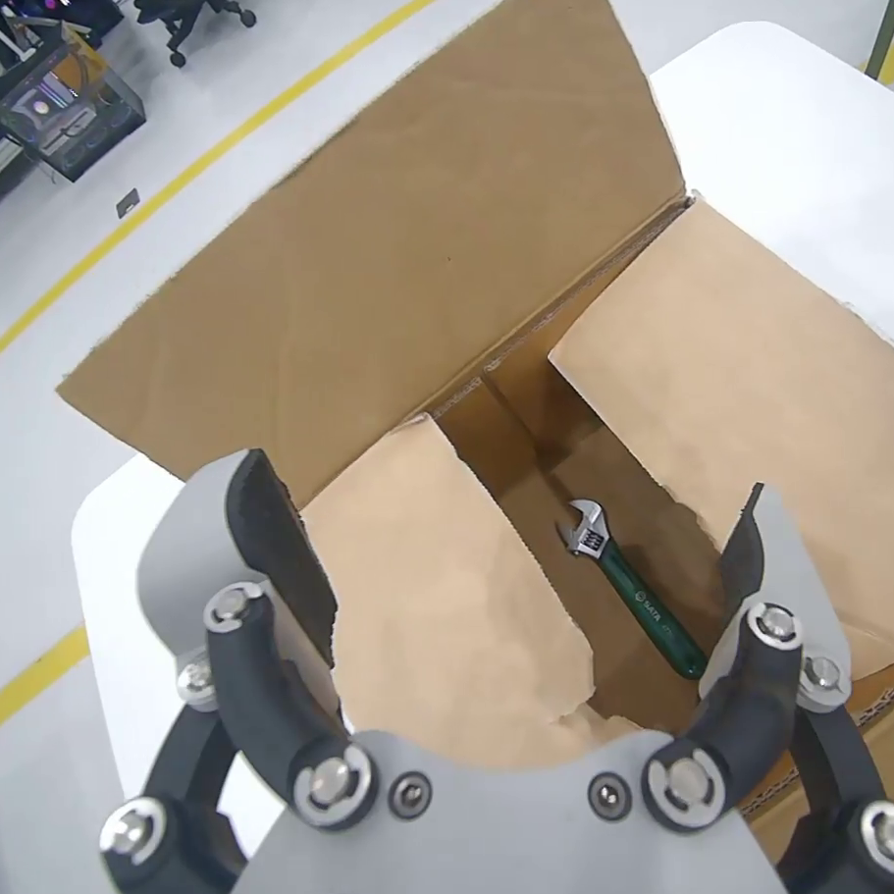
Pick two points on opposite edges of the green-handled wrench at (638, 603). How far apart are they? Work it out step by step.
Physical size ≈ 13.6 cm
Endpoints: (579, 519), (690, 678)
Apparent size = √((690 − 579)² + (678 − 519)²) = 194 px
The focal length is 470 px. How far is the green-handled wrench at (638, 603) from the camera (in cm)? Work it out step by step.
Depth = focal length × physical size / apparent size = 470 × 13.6 / 194 = 32.9 cm
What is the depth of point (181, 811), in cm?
6.5
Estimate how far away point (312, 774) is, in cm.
5.8
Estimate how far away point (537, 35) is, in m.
0.20
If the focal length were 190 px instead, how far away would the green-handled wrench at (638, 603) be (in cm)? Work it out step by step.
Depth = focal length × physical size / apparent size = 190 × 13.6 / 194 = 13.3 cm
